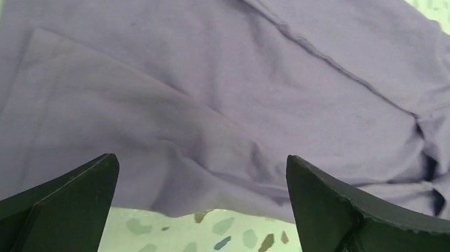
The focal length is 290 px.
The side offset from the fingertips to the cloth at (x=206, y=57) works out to 1 millimeter to the right.
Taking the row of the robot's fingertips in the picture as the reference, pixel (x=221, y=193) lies below it.
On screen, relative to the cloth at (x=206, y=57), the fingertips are lower.
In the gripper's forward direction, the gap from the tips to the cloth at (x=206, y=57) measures 95 millimeters.
